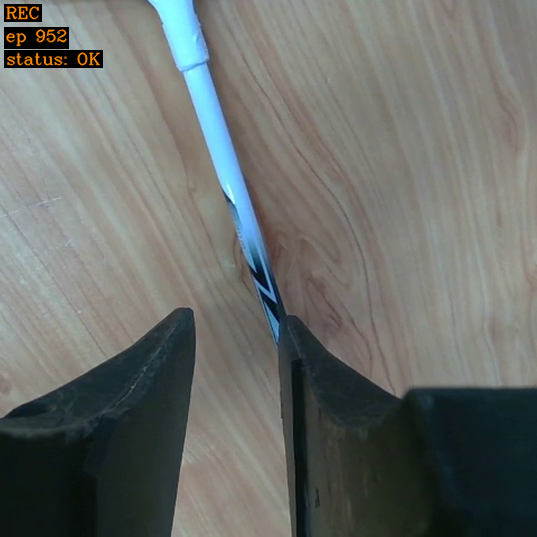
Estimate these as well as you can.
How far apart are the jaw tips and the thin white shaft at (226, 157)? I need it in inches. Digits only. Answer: 2.0
